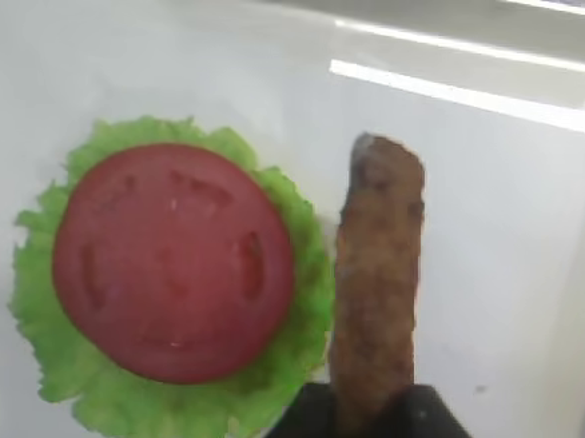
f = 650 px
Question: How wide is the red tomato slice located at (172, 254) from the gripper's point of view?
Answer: ~8.7 cm

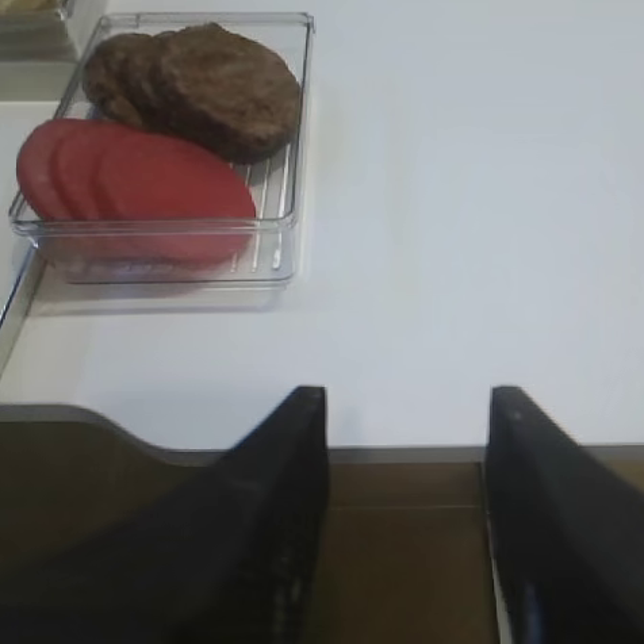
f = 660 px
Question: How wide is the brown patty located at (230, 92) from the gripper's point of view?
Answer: ~8.3 cm

